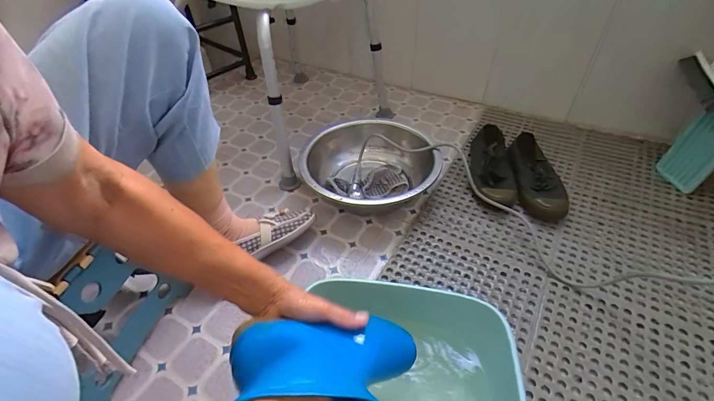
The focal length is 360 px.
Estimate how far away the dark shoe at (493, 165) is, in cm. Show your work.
Edges: (487, 124), (509, 207)
Actual size across the line of sight ~ 20.9 cm
Size in the image = sqrt((509 - 487)**2 + (207 - 124)**2) = 86 px
Distance = focal length * actual size / size in the image = 360 * 20.9 / 86 = 87.5 cm
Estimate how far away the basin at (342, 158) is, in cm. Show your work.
Edges: (298, 174), (443, 159)
Actual size across the line of sight ~ 35.4 cm
Size in the image = sqrt((443 - 298)**2 + (174 - 159)**2) = 146 px
Distance = focal length * actual size / size in the image = 360 * 35.4 / 146 = 87.3 cm
